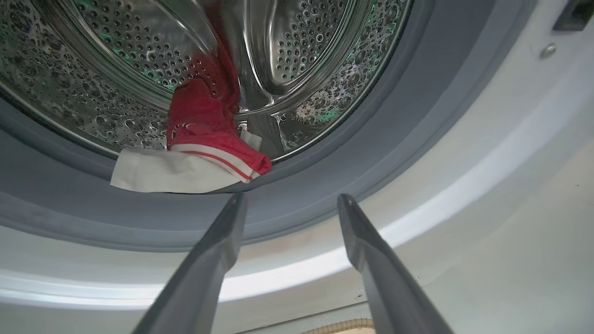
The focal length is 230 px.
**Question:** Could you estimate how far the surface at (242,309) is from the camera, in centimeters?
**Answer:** 23.2 centimeters.

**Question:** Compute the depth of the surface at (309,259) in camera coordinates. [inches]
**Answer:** 8.4 inches.

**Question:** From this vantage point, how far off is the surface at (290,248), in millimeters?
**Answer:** 205 millimeters.

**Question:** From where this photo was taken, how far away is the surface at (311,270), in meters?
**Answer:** 0.212 meters.

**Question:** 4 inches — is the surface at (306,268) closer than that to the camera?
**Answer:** Nope.

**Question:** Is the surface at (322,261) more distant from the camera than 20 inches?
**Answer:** Nope.

